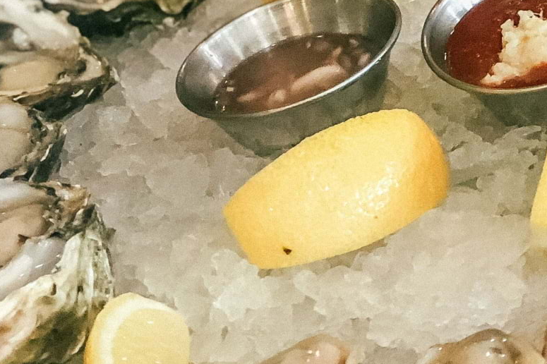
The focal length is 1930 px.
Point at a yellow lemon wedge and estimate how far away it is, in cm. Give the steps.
Position in the image: (339, 190)
Edges: (234, 237), (441, 145)
Apparent size = √((441 − 234)² + (237 − 145)²) = 227 px
Actual size ≈ 6.1 cm
Depth = focal length × actual size / apparent size = 1930 × 6.1 / 227 = 51.9 cm
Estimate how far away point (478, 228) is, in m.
0.526
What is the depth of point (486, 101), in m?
0.551
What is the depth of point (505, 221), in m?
0.526
